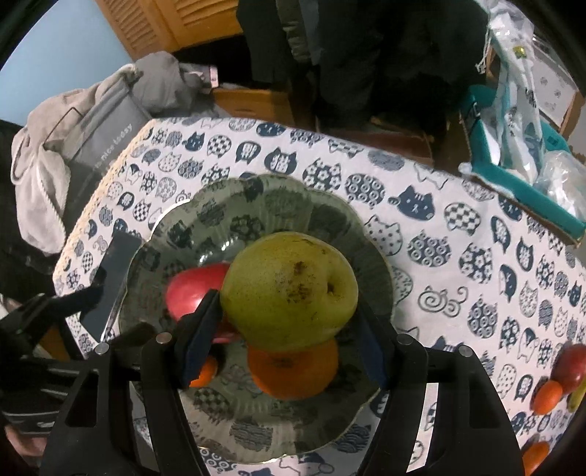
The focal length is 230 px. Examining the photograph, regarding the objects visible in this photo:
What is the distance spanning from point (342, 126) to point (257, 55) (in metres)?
0.355

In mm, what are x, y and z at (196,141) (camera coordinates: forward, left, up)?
(305, 133, 146)

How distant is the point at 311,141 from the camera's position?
24.3 cm

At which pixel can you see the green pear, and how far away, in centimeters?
(289, 289), 8.1 centimeters

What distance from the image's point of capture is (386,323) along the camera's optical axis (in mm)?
84

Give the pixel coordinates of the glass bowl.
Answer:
[330,216]

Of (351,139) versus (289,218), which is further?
(351,139)

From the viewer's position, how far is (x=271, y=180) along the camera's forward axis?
9.39 inches

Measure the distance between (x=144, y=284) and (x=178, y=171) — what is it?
6.62 inches

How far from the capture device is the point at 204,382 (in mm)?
153

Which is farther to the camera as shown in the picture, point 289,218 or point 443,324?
point 289,218

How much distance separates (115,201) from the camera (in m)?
0.307

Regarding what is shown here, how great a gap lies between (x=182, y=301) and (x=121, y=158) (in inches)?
14.56

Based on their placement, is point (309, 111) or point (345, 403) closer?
point (345, 403)

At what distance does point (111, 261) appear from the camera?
0.839 ft

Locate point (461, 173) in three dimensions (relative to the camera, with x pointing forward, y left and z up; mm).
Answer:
(269, -285, 101)

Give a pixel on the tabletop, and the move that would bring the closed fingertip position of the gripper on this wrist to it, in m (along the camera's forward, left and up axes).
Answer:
[458, 227], offset (0.037, -0.163, 0.045)

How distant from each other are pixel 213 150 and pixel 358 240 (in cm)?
23.1

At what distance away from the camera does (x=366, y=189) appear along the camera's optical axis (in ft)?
0.701

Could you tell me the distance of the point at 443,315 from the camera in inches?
5.48
